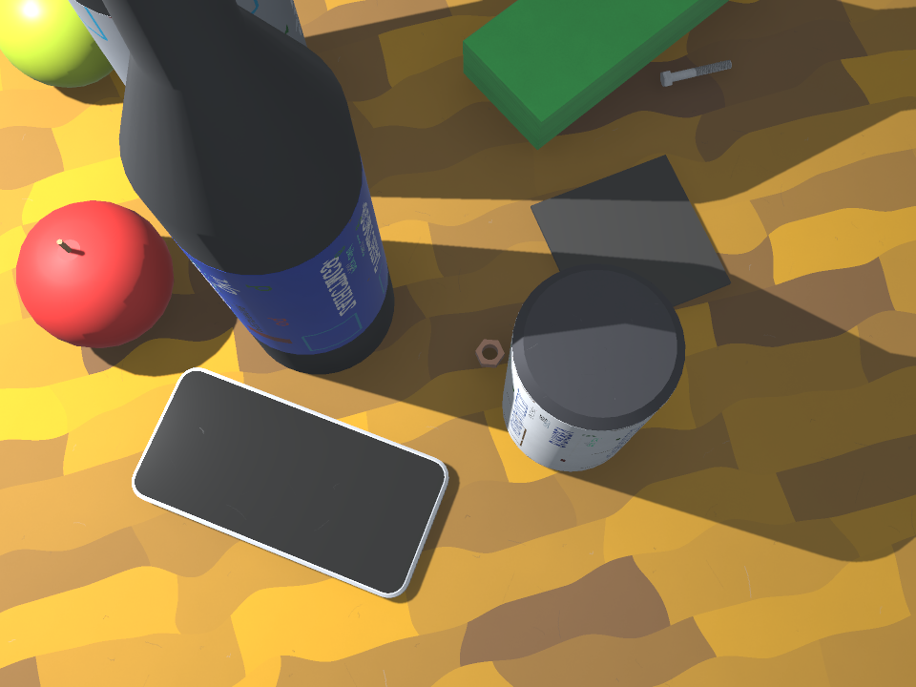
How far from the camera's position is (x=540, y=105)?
47.8cm

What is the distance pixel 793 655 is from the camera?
43.6cm

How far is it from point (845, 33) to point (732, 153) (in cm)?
10.1

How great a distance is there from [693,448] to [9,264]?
0.368m

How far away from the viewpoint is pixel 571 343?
351mm

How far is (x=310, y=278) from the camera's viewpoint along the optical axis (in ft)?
1.137

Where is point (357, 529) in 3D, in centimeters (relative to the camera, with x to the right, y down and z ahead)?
(-4.8, 8.9, 44.6)

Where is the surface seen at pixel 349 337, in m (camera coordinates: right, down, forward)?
(-0.050, -0.003, 0.431)

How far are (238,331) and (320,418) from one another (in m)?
0.066

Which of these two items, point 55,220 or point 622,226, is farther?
point 622,226

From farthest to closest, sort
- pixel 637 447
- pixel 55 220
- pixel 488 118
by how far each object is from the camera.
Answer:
pixel 488 118, pixel 637 447, pixel 55 220

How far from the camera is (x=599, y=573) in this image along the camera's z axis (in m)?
0.447

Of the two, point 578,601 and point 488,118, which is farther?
point 488,118

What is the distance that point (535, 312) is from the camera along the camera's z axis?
35.5cm

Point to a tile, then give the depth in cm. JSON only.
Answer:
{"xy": [634, 230], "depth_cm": 49.1}

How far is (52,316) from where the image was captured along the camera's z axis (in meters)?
0.429

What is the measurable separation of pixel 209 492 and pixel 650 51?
327 mm

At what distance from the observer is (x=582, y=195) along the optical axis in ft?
1.629

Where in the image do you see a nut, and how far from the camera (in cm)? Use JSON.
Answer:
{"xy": [493, 345], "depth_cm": 47.2}
